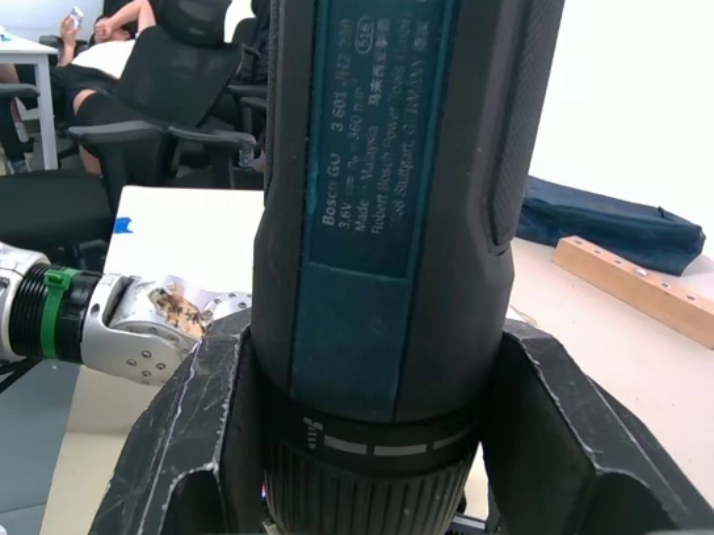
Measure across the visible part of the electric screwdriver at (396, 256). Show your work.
Actual size ~ 3.4 cm
Edge pixels: (255, 247), (513, 265)
Size in pixels = sqrt((513 - 255)**2 + (265 - 247)**2) = 259 px
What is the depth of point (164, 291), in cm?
29.8
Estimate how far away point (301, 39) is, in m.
0.059
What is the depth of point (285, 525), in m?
0.089
